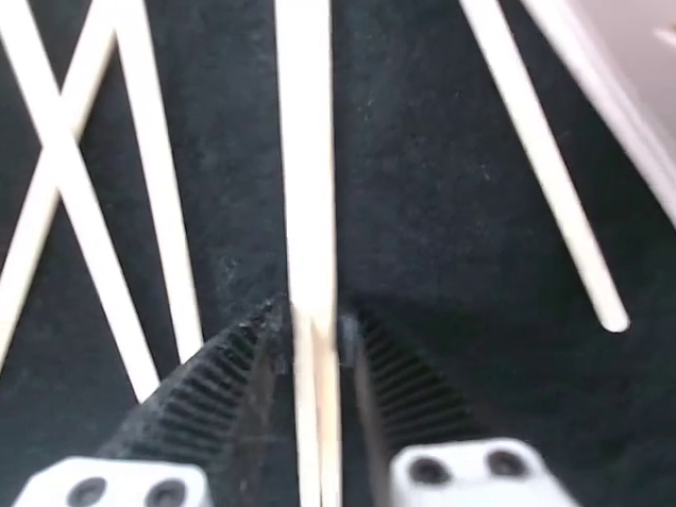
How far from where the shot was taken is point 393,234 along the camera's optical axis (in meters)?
0.117

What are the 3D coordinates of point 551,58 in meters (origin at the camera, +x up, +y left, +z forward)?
(0.042, -0.046, 0.104)

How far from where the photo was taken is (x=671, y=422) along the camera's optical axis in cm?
14.3

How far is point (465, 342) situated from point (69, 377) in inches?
4.12

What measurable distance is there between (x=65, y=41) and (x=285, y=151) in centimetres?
5.0

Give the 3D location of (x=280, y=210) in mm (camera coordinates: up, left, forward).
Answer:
(10, 14, 114)

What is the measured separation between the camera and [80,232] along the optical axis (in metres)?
0.113

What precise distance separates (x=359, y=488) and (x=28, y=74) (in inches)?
5.36

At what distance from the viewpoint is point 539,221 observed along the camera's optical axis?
118 millimetres

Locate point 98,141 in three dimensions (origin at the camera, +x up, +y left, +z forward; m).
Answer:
(0.025, 0.053, 0.106)

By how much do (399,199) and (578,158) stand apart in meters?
0.042

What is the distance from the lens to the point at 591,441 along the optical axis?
14.3cm

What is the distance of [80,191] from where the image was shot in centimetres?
10.9

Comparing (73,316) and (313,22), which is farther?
(73,316)

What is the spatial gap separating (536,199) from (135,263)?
0.097m

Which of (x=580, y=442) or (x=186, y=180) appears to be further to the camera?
(x=580, y=442)

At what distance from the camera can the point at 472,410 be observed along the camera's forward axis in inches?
3.57

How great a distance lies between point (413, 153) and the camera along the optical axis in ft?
0.362

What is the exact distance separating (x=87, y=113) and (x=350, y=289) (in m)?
0.072

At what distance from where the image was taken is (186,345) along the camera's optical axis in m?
0.125
